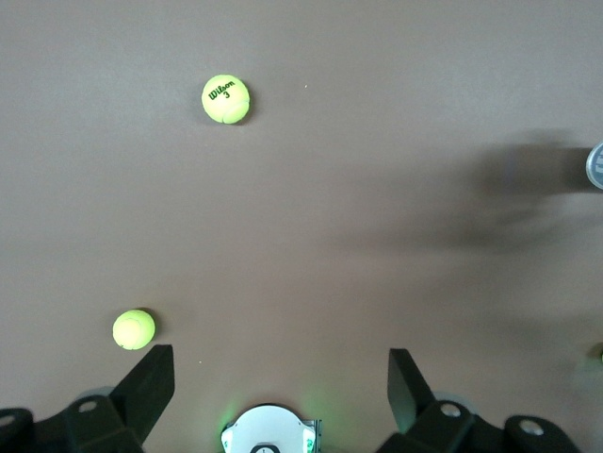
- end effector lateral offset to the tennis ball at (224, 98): 0.103 m left.
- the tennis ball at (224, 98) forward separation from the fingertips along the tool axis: 0.370 m.
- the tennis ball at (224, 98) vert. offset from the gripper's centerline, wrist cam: 0.216 m up.
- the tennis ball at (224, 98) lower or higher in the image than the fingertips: Higher.
